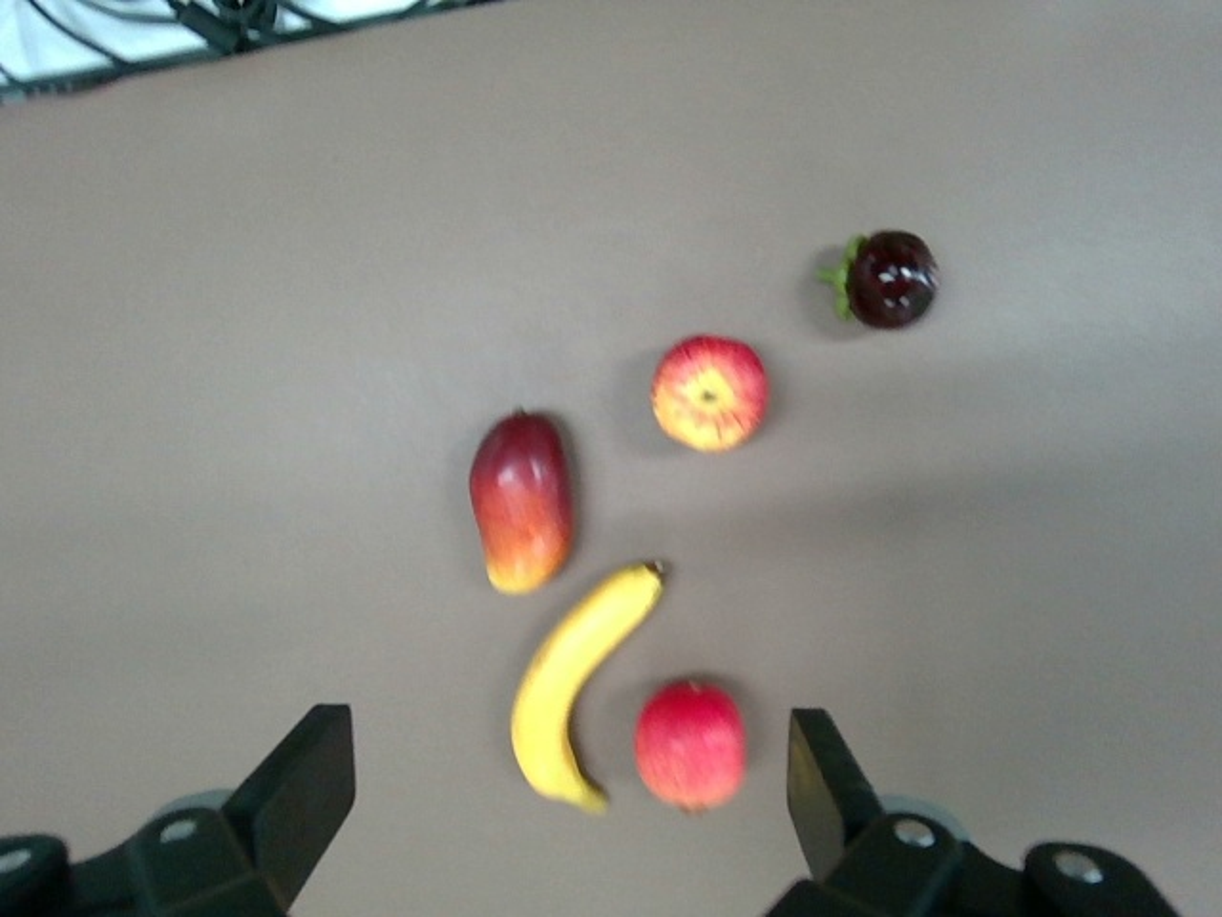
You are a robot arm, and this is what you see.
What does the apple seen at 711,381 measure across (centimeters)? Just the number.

7.3

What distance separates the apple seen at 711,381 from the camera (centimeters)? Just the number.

45.4

